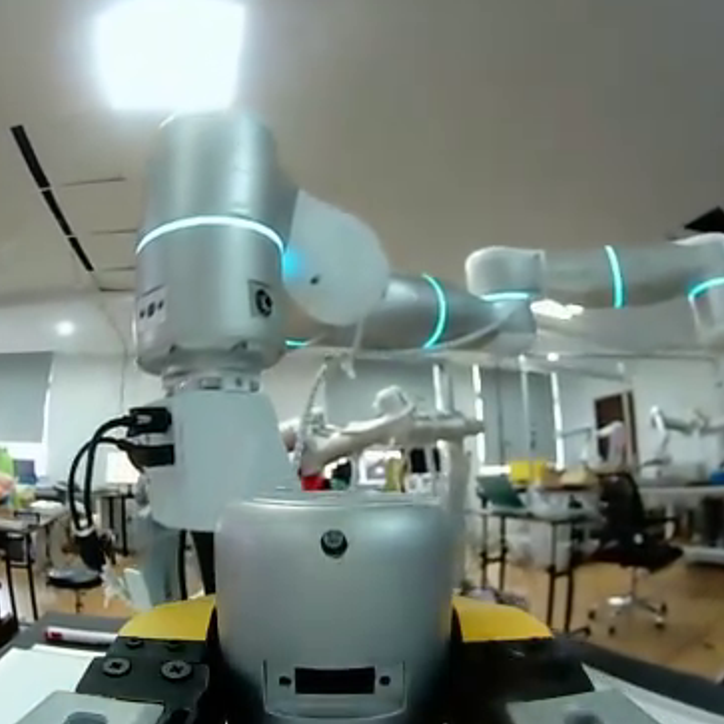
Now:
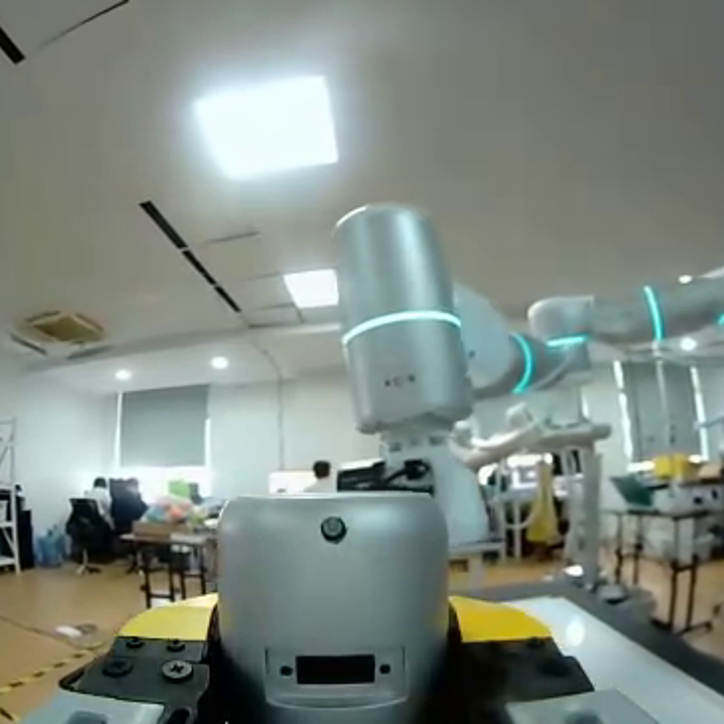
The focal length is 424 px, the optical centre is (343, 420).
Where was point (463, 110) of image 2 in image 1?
[381, 74]
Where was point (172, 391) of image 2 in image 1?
[16, 357]
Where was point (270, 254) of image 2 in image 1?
[131, 206]
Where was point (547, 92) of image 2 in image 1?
[477, 73]
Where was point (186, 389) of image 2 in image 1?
[30, 356]
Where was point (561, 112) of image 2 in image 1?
[484, 97]
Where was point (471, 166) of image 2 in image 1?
[371, 136]
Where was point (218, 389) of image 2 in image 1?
[61, 358]
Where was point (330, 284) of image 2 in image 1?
hidden
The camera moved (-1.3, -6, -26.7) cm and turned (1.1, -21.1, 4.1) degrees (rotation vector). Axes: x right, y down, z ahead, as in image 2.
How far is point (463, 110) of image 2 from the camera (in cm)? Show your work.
Match in image 1: (381, 74)
Lens distortion: too large to triangulate
Estimated depth ≈ 158.1 cm
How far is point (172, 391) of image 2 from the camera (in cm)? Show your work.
Match in image 1: (16, 357)
Lens distortion: too large to triangulate
Estimated depth ≈ 519.4 cm
